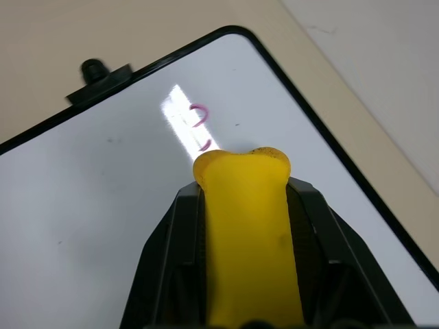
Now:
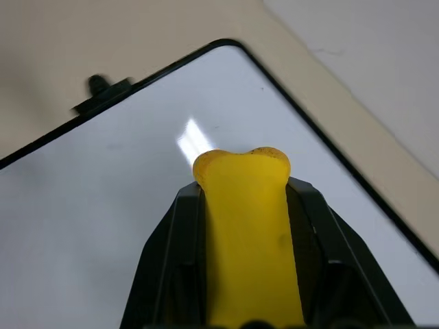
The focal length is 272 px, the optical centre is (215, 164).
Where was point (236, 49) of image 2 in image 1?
[241, 40]
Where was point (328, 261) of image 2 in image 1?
on the gripper
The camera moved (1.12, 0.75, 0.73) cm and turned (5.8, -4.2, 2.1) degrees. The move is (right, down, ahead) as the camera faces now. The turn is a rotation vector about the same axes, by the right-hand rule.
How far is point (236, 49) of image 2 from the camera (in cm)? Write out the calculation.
In image 1: (241, 40)
Lens distortion: small
Without the rotation = (241, 40) rotated by (-5.8, 4.2, -2.1) degrees = (256, 70)
Shift in y = 70 − 49 = 21 px
Pixels from centre = 70 − 164 = -94 px
Depth = (focal length × move down − pixels from centre × move ahead) ÷ shift = (272 × 0.75 − (-94) × 0.73) ÷ 21 = (204 − (-68.62)) ÷ 21 = 272.62 ÷ 21 = 13.0 cm
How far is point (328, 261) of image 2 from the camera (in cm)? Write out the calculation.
In image 1: it moves with the camera, so can't triangulate
Estimated depth ≈ 6.2 cm
